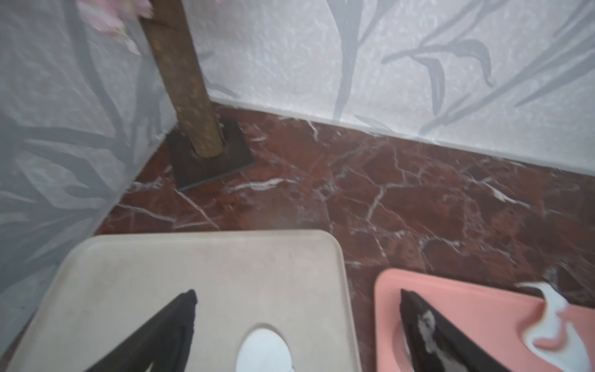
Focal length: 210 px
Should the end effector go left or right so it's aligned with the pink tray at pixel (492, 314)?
right
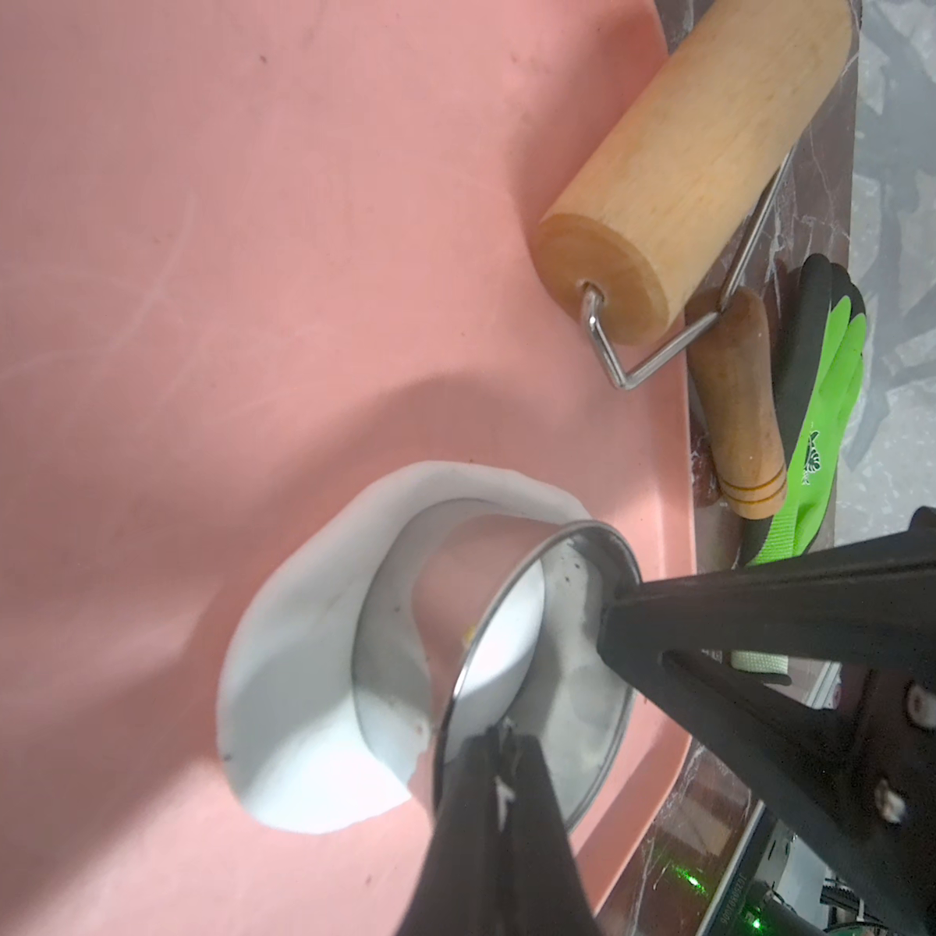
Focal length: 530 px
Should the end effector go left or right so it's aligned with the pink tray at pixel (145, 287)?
left
